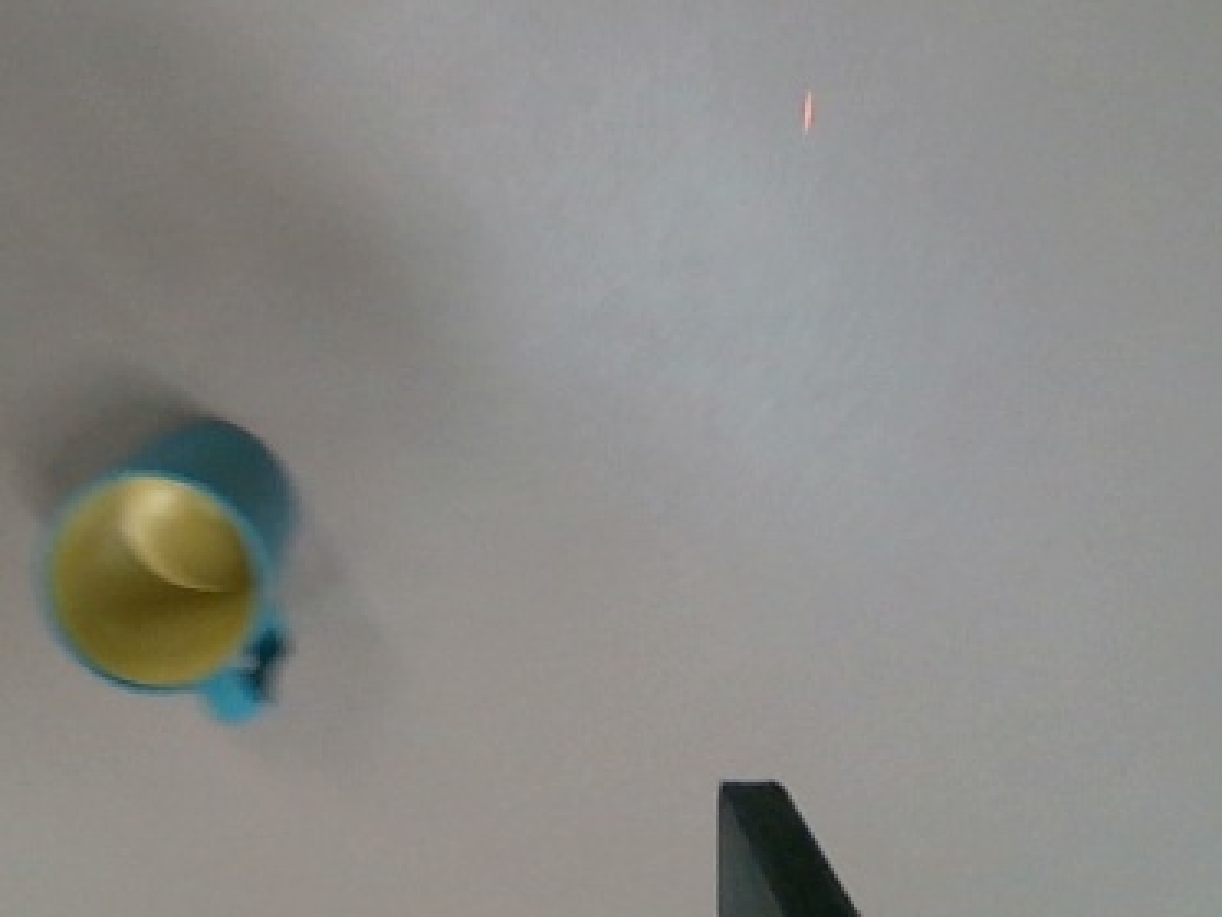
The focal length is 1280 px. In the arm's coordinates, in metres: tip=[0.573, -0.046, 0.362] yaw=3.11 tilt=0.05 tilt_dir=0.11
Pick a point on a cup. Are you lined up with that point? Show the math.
Cup: pixel (162, 553)
Going straight down, the gripper lands at: (441, 380)
Offset right in the image ≈ -0.117 m
Offset up in the image ≈ -0.072 m
Image right, in the arm's axes = (cos(yaw), sin(yaw)) = (cos(3.11), sin(3.11)) = (-1.000, 0.032)
Image up, in the arm's axes = (-sin(yaw), cos(yaw)) = (-0.032, -1.000)
Move = offset right · image right + offset up · image up = -0.117 · (-1.000, 0.032) + (-0.072) · (-0.032, -1.000) = (0.119, 0.068) m
Target = tip + move = (0.573, -0.046) + (0.119, 0.068) = (0.692, 0.022) m
Distance to move = √(0.119² + 0.068²) = 0.137 m
Lined up (within 0.02 m)? 0.137 ≥ 0.02, so no
